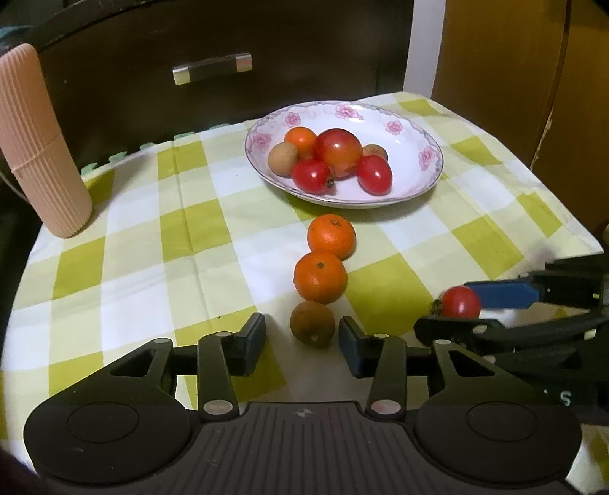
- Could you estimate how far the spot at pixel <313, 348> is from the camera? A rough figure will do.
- That's 16 centimetres.
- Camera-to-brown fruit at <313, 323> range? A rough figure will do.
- I'd estimate 15 centimetres.
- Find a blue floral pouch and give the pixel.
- I'd need a view that shows the blue floral pouch, and this one doesn't.
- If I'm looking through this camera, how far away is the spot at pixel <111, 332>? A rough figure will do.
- About 16 centimetres from the camera.
